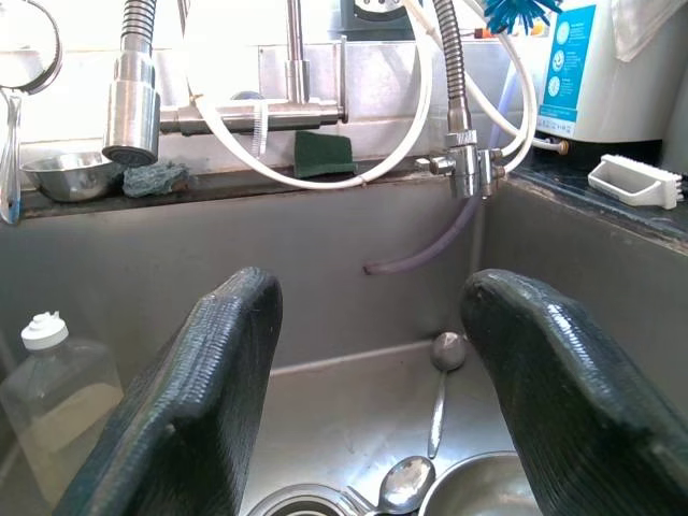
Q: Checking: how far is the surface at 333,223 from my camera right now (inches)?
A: The depth is 17.8 in.
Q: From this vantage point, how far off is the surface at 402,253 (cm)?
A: Close to 48.7 cm.
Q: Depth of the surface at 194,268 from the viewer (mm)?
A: 434 mm from the camera.
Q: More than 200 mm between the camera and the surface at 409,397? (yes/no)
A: Yes
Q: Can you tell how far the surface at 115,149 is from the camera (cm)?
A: It's roughly 19.7 cm from the lens.
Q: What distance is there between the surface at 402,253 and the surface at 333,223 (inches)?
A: 3.5 in or so.
